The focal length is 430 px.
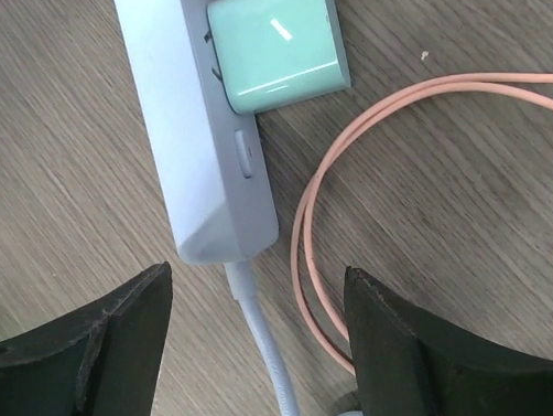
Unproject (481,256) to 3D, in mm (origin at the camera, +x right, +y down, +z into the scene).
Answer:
(77, 18, 163)

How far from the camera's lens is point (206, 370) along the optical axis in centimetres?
20.7

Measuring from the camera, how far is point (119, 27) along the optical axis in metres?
0.203

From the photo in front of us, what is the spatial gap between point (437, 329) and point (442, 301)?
0.087 meters

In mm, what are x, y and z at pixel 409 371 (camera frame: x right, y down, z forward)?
(25, 30, 79)

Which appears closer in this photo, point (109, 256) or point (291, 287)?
point (291, 287)

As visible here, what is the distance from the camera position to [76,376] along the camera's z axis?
0.074 meters

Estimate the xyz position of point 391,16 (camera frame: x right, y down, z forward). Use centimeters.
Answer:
(4.3, -7.2, 16.5)

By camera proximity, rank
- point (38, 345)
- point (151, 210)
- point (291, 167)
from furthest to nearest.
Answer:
1. point (151, 210)
2. point (291, 167)
3. point (38, 345)

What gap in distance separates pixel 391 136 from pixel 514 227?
0.056m

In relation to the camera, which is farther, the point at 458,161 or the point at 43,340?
the point at 458,161

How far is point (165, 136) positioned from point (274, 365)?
0.103 meters

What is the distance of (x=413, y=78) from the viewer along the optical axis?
16.5 cm

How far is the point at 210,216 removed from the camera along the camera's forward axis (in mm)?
148

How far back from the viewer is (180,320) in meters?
0.209

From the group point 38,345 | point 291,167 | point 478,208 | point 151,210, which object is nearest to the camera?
point 38,345

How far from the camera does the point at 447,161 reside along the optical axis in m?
0.164

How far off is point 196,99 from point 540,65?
118 mm

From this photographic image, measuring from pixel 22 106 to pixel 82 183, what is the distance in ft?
0.182

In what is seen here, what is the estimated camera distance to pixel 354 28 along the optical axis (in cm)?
17.0

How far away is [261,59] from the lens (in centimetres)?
15.1

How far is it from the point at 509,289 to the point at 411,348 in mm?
102

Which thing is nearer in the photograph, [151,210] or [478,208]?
[478,208]
